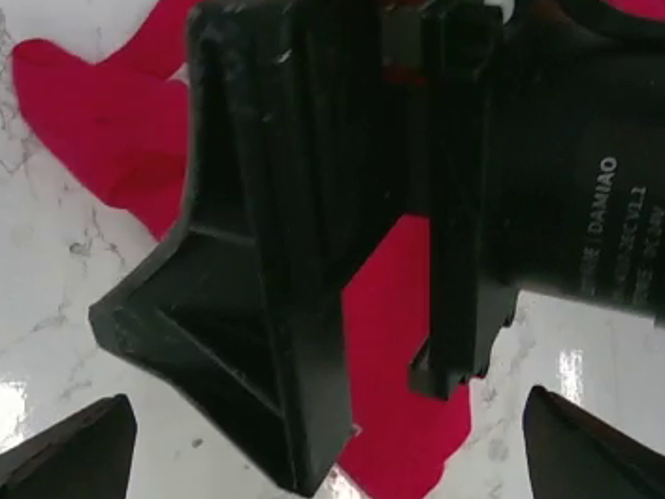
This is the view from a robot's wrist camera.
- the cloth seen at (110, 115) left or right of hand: Left.
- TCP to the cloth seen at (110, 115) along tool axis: 21.0 cm.
